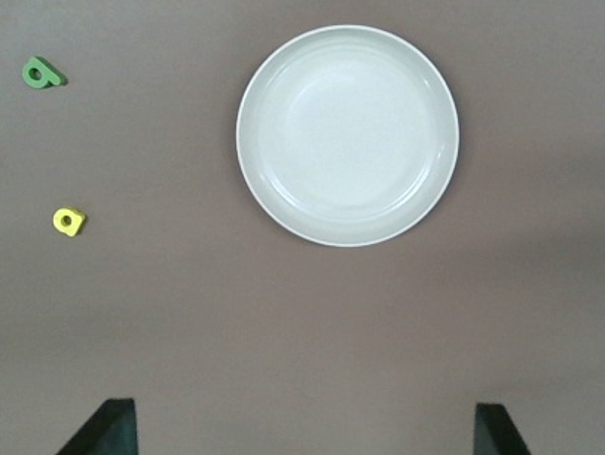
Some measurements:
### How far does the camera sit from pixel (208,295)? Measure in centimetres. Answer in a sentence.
The camera is separated from pixel (208,295) by 59.0 cm.

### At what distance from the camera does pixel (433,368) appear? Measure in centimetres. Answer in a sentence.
Seen from the camera, pixel (433,368) lies at a depth of 59.5 cm.

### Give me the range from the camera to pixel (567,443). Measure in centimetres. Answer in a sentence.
From the viewpoint of this photo, pixel (567,443) is 61.0 cm away.

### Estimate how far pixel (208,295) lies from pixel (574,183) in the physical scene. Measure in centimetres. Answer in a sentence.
As the crow flies, pixel (574,183) to pixel (208,295) is 37.3 cm.

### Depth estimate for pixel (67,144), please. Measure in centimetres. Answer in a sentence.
The estimated depth of pixel (67,144) from the camera is 55.5 cm.

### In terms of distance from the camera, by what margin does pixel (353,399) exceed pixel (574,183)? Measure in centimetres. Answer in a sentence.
In this image, pixel (353,399) is behind pixel (574,183) by roughly 8.9 cm.

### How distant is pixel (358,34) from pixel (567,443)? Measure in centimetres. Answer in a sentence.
The actual distance between pixel (567,443) and pixel (358,34) is close to 48.3 cm.

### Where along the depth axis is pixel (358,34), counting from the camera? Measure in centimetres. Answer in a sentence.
In this image, the depth of pixel (358,34) is roughly 48.4 cm.

